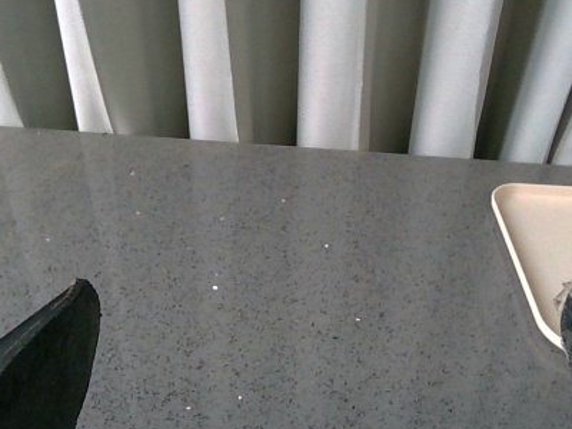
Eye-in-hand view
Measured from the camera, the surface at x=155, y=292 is 458 mm away.
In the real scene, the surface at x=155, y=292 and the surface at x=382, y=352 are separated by 182 mm, point to point.
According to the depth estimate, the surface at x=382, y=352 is 413 mm from the camera.
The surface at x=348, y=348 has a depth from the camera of 416 mm.
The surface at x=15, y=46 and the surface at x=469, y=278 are 545 mm apart.
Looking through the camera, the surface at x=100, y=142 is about 666 mm away.
